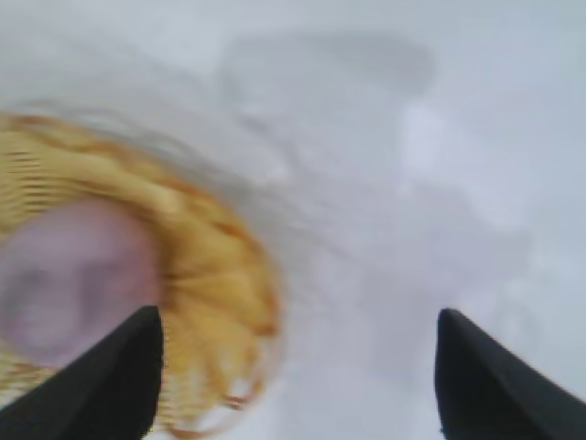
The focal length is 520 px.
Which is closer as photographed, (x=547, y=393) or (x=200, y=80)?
(x=547, y=393)

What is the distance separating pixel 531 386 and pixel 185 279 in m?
0.15

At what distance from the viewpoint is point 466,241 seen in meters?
0.20

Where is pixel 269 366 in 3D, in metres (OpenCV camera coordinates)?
(-0.010, 0.062, 0.222)

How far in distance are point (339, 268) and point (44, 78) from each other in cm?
13.9

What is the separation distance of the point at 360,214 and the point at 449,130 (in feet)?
0.15

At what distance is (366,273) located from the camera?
211 millimetres

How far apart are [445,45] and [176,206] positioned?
11.5 centimetres

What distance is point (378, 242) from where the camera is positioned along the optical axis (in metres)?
0.21

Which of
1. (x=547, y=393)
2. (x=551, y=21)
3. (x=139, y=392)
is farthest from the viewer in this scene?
(x=551, y=21)

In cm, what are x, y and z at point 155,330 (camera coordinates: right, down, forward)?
(-3.0, 2.4, 11.4)

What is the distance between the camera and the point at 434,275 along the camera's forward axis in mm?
209

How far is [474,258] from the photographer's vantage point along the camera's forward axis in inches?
8.11

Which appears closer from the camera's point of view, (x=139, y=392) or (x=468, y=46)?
(x=139, y=392)

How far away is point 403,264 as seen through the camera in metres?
0.21

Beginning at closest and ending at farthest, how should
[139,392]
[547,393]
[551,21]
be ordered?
1. [547,393]
2. [139,392]
3. [551,21]

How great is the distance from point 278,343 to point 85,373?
13.5cm

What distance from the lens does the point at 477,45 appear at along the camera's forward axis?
191 mm

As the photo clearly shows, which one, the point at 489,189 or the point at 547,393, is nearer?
the point at 547,393

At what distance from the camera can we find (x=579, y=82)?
0.19 m

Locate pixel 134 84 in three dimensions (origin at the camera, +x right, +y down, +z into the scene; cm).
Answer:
(-6.2, -5.3, 20.4)

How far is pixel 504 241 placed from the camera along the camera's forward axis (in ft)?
0.67

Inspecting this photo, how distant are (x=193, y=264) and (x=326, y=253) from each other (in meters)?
0.05
